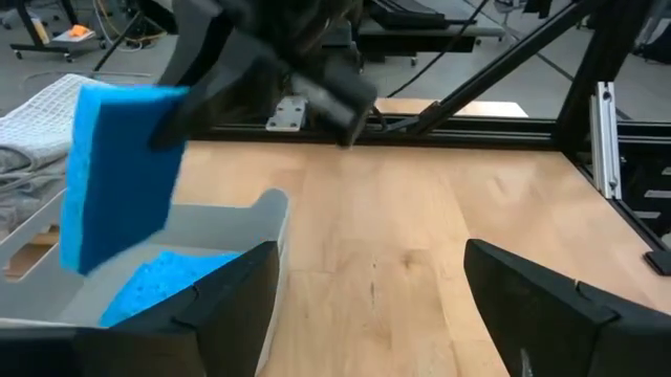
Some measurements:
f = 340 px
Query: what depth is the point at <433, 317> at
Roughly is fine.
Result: 28 cm
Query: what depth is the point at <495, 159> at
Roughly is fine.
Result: 48 cm
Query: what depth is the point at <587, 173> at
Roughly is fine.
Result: 46 cm
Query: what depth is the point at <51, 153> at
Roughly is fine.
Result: 31 cm
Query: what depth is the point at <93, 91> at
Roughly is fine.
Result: 14 cm
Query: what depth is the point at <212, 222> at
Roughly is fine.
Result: 34 cm
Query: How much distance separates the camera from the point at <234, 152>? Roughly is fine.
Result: 49 cm
